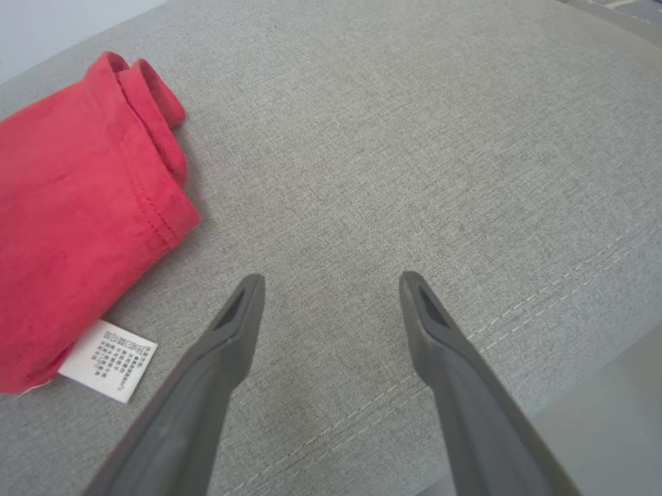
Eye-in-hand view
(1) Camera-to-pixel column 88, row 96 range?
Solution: 7.0 inches
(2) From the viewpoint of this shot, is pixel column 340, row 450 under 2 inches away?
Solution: no
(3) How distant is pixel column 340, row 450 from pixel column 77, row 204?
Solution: 5.8 inches
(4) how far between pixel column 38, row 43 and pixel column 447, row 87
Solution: 23.6 inches
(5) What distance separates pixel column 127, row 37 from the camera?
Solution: 11.9 inches
